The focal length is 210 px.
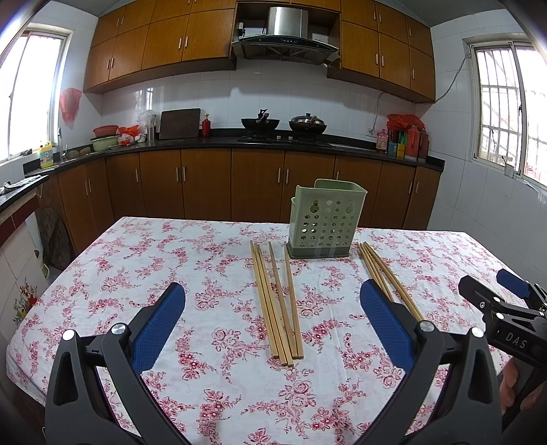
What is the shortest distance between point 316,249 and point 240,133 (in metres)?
1.75

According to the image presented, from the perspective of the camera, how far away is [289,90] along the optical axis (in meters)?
1.72

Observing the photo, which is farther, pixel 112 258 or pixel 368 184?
pixel 368 184

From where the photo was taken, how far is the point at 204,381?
16.9 centimetres

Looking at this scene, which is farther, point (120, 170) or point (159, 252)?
point (120, 170)

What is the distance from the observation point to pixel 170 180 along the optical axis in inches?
57.07

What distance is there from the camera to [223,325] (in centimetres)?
24.7

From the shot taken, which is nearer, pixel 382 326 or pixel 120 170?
pixel 382 326

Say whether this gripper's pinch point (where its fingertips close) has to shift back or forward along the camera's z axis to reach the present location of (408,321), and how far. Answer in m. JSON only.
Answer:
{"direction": "back", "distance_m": 0.061}

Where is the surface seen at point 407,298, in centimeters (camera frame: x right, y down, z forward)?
(22.9, 12.9, 29.0)

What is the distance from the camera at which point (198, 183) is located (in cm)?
148.3

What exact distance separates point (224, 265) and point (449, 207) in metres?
2.04

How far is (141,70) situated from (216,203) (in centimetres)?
142.9

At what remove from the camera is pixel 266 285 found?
0.32m

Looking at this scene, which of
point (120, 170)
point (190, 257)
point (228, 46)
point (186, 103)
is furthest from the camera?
point (186, 103)

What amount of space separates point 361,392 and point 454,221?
1976mm

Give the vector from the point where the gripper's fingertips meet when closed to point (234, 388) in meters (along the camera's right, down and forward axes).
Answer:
(-0.040, 0.137, 0.036)

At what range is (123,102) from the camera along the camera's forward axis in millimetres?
1598

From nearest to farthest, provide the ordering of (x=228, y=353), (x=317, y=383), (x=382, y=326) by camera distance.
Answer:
1. (x=382, y=326)
2. (x=317, y=383)
3. (x=228, y=353)

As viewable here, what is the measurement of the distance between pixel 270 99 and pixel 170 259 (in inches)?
73.14

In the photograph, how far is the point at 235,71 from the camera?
161.2 cm

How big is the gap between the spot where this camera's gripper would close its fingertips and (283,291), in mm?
201

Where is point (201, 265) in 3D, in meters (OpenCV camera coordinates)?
(-0.127, 0.076, 0.358)

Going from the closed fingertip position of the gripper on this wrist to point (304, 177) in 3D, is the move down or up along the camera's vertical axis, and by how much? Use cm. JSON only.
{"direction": "up", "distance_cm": 36.5}

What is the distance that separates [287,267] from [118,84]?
94.67 inches

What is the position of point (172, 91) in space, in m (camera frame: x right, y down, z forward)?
(-0.997, -1.305, 1.634)

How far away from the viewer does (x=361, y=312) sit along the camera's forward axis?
0.28 m
